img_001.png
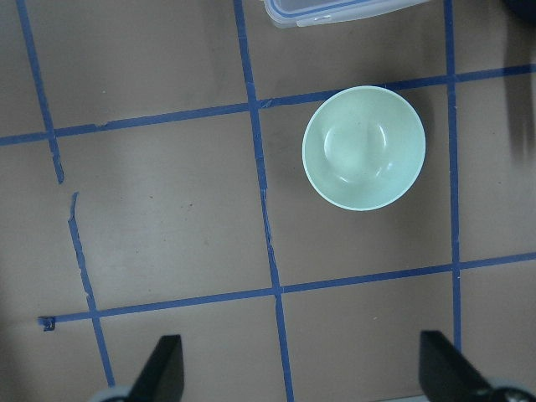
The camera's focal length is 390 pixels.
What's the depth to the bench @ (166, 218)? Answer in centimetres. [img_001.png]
Roughly 50 centimetres.
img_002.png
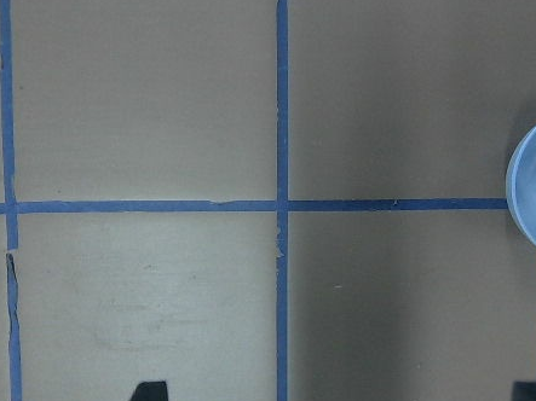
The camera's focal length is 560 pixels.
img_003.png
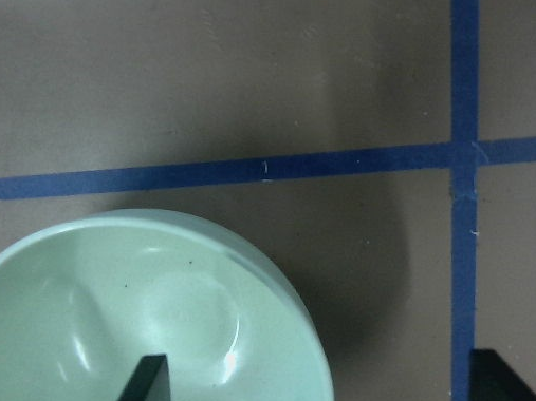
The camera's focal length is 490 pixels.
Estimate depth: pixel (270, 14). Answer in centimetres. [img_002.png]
50 centimetres from the camera.
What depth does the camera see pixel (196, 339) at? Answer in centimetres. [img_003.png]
It's about 23 centimetres away.
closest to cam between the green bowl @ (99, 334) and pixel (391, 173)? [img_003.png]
That would be pixel (391, 173).
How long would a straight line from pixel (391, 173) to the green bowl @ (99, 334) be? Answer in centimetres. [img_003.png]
Around 15 centimetres.
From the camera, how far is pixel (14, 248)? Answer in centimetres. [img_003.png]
Approximately 17 centimetres.
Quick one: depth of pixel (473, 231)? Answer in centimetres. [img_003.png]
Depth: 20 centimetres.
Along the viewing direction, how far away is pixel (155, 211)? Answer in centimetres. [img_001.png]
Pixel (155, 211) sits about 49 centimetres away.
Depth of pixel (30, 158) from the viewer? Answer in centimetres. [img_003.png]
Looks like 21 centimetres.
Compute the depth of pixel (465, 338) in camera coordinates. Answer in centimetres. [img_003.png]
It's about 22 centimetres away.
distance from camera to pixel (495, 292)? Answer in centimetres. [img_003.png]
21 centimetres.
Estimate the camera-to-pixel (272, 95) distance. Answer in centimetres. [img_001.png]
It's roughly 47 centimetres from the lens.
